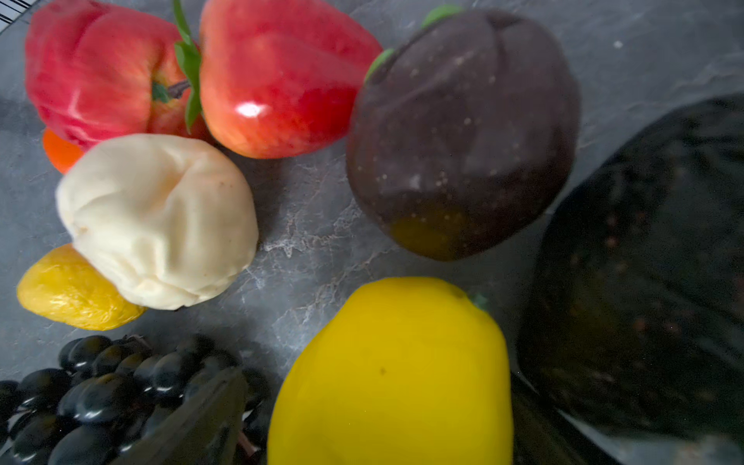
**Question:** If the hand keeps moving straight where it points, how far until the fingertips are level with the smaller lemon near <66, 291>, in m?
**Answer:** 0.036 m

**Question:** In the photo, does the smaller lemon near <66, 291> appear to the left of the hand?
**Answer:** Yes

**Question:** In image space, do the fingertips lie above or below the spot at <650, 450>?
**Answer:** Above

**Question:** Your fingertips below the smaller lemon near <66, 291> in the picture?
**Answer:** Yes

